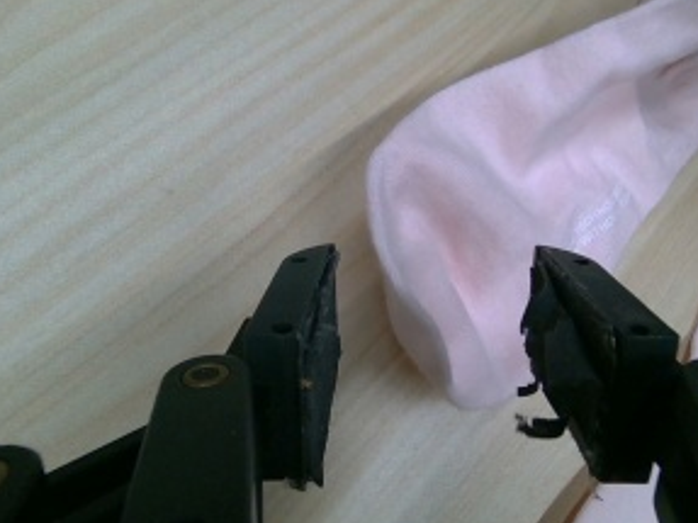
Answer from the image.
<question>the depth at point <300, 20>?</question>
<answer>152 millimetres</answer>
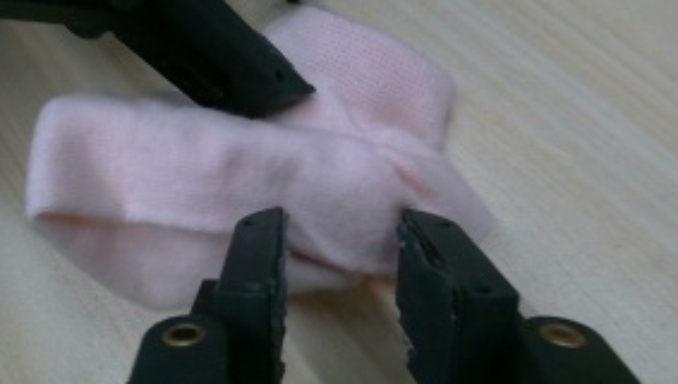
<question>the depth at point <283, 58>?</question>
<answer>129 millimetres</answer>
